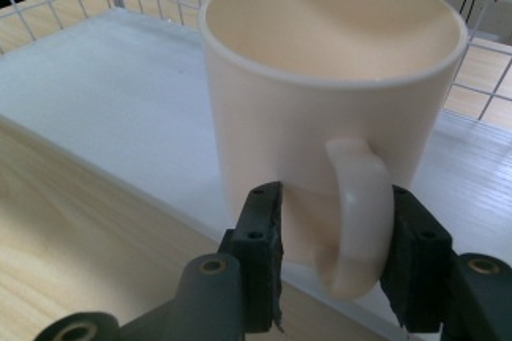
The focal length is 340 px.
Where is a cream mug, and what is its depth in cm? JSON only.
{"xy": [331, 116], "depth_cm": 9.7}
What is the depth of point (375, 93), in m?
0.078
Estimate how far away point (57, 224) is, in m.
0.179
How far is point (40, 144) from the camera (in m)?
0.220
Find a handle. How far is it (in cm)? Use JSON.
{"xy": [370, 242], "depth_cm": 8.0}
